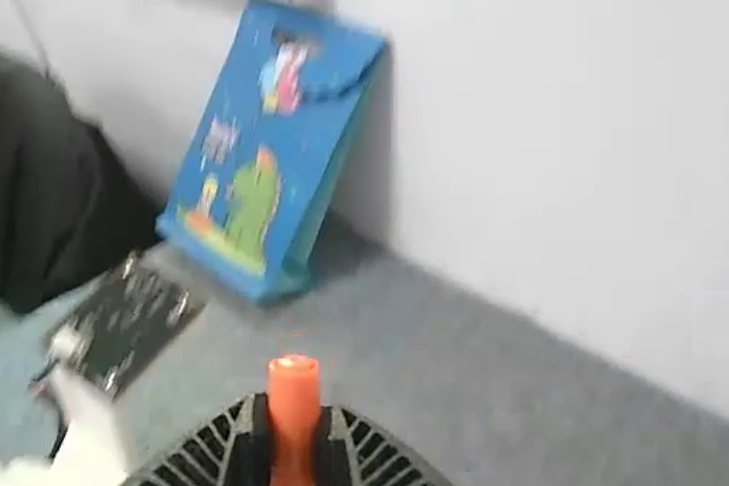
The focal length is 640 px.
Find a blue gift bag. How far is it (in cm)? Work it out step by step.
Pixel: (275, 157)
Opposite edges: (222, 281), (322, 13)
Size in the image = √((322 - 222)² + (281 - 13)²) = 286 px
True size ≈ 28.0 cm
Distance from the camera = focal length × true size / size in the image = 640 × 28.0 / 286 = 62.7 cm
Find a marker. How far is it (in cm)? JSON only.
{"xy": [290, 397], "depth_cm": 12.0}
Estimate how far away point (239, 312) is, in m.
0.65
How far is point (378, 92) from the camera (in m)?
0.62
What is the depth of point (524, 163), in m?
0.54
